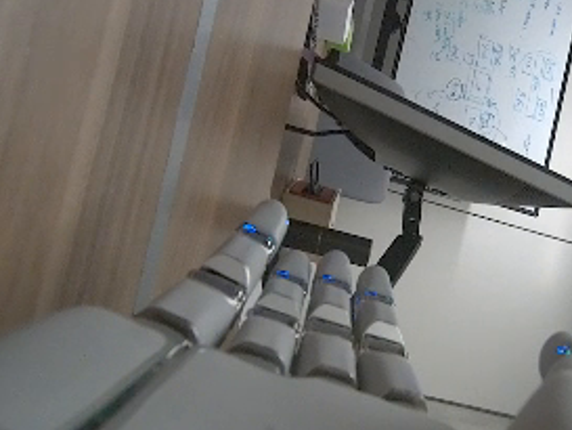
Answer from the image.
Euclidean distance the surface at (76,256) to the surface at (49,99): 6.0 cm.
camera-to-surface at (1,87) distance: 16.7 cm.
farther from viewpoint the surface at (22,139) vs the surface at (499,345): The surface at (499,345).
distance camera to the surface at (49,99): 18.8 cm.
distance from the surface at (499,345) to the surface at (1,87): 228.4 cm.
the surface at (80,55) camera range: 19.7 cm.
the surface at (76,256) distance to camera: 21.9 cm.
